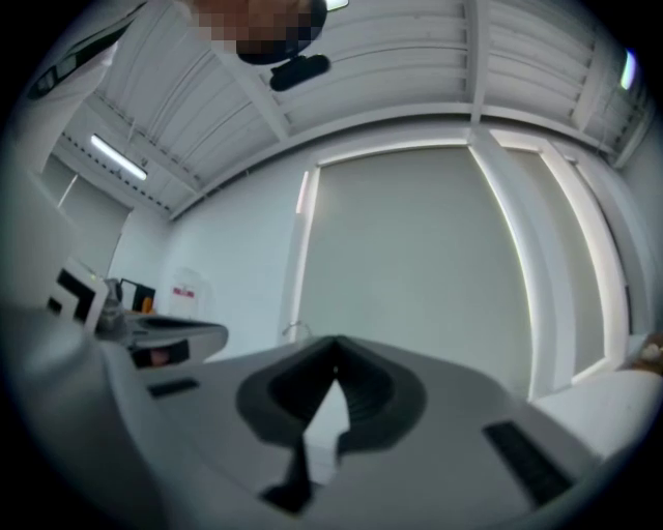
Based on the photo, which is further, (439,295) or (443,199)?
(443,199)

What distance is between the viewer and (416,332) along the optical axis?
74.6 cm

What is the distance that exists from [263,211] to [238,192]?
78.0cm

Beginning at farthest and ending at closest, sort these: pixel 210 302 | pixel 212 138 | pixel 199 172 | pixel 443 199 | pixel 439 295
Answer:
1. pixel 199 172
2. pixel 212 138
3. pixel 210 302
4. pixel 443 199
5. pixel 439 295

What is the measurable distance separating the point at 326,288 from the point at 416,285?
55.9 cm

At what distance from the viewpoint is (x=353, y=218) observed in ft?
3.71

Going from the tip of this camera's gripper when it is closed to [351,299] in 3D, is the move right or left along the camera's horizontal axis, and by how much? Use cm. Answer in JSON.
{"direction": "right", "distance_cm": 11.2}

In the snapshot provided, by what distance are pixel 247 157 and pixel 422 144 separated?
1956 mm

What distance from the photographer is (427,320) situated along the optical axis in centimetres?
74.8

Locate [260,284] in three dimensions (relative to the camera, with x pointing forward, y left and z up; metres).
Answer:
(1.003, 0.508, -0.158)

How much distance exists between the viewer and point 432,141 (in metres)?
1.09

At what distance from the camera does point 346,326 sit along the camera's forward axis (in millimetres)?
890

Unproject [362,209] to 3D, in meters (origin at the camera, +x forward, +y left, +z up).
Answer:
(1.134, -0.207, 0.390)

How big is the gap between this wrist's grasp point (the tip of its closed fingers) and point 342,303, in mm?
870

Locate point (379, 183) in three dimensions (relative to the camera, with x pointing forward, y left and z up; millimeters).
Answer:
(1166, -366, 631)

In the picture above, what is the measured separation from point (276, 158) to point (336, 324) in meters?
1.91

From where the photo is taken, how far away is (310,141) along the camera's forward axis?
4.952 ft

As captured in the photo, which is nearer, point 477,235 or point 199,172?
point 477,235

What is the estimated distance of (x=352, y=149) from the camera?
1.32m

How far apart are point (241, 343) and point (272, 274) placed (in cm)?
52.6

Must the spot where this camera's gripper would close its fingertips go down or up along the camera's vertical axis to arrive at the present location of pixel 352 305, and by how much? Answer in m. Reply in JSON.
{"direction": "down", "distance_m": 0.218}

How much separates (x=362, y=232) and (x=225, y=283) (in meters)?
1.18

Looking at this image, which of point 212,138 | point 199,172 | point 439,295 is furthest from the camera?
point 199,172

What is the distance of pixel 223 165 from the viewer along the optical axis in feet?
5.64

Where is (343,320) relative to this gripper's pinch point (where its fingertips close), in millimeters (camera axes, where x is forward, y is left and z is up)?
(803, -60, -307)

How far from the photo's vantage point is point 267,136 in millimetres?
1415
